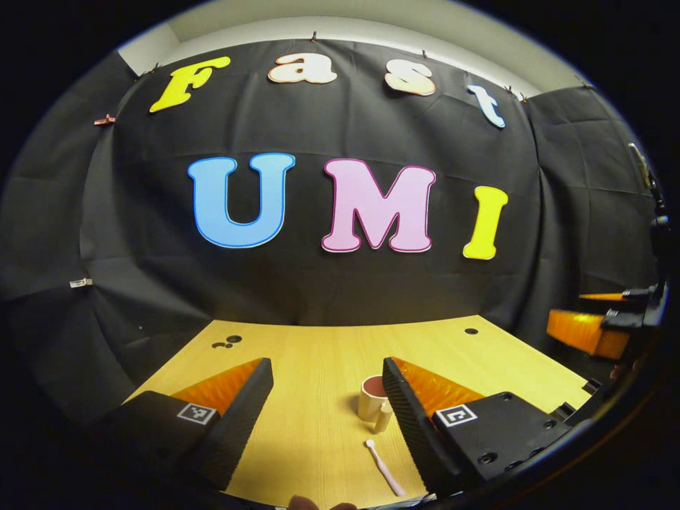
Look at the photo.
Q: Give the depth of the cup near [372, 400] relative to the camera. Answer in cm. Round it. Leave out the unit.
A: 31
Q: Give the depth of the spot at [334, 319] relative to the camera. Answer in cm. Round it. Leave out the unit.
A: 75
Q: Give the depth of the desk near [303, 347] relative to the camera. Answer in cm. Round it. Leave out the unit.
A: 62
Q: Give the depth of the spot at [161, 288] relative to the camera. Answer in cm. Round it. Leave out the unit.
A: 62
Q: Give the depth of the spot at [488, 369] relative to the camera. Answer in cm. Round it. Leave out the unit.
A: 45
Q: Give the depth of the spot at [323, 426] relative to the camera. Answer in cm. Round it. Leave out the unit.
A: 31
